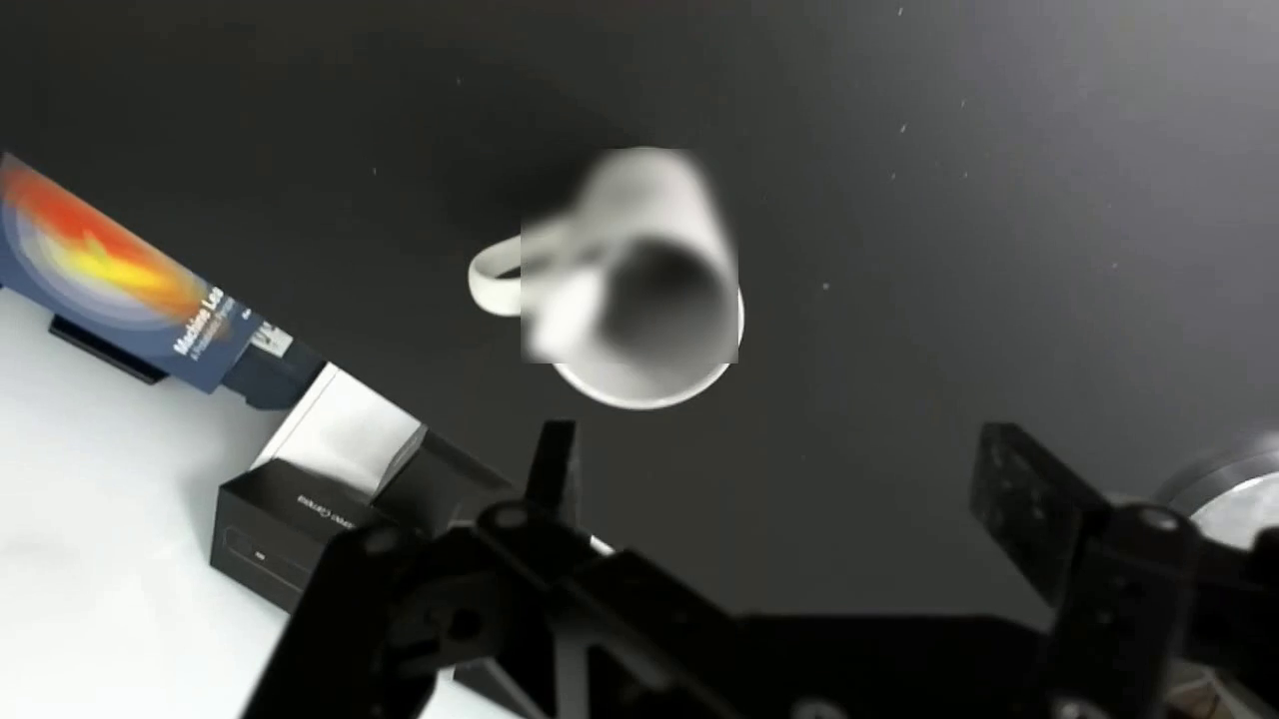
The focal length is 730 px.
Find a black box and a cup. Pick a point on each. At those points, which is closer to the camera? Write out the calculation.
Black box: at (291, 519), depth: about 70.8 cm
Cup: at (639, 395), depth: about 33.0 cm
Depths: 33.0 < 70.8
Closer to the camera: cup
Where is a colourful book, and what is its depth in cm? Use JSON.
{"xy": [120, 270], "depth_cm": 68.4}
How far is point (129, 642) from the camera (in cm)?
66.7
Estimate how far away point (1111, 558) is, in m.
0.098
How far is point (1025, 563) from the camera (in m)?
0.139
